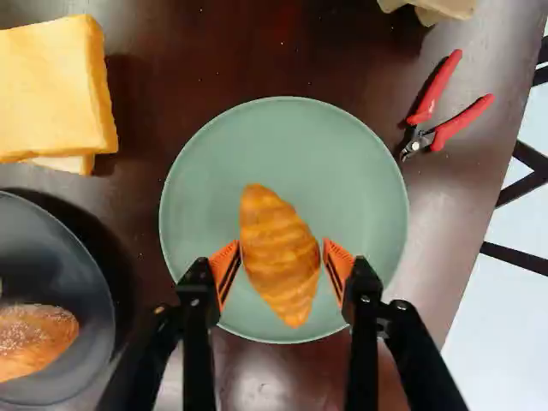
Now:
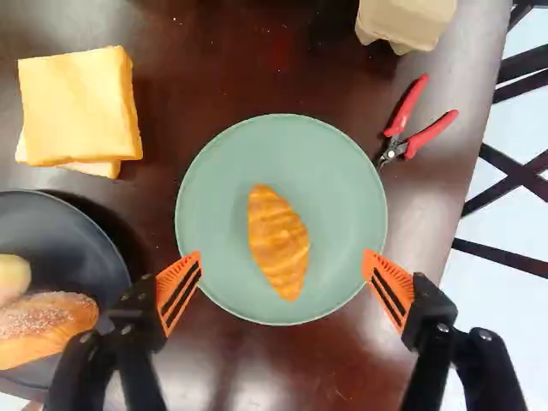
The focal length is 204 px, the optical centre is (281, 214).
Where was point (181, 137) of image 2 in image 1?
[165, 125]
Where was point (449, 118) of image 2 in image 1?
[483, 105]
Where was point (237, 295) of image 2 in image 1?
[234, 310]
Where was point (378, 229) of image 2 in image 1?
[397, 235]
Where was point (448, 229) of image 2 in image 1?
[476, 232]
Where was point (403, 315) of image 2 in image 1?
moved
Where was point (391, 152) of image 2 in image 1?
[416, 144]
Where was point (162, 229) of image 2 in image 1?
[146, 233]
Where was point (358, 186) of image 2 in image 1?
[376, 184]
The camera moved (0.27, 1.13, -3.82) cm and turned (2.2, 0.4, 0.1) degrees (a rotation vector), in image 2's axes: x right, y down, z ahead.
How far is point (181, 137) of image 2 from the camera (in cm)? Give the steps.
Match in image 1: (165, 125)
Lens distortion: small
With the camera's turn undone = (165, 125) rotated by (-2.2, -0.4, -0.1) degrees = (165, 134)
Parallax in x = 165 − 181 = -16 px
Pixels from centre = 165 − 281 = -116 px
Depth = (focal length × move right − pixels from centre × move ahead) / parallax = (204 × 0.27 − (-116) × (-3.82)) / (-16) = (55.08 − 443.12) / (-16) = -388.04 / (-16) = 24.3 cm
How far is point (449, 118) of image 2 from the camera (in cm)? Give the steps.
Match in image 1: (483, 105)
Lens distortion: too large to triangulate
Depth by eye ≈ 26.0 cm
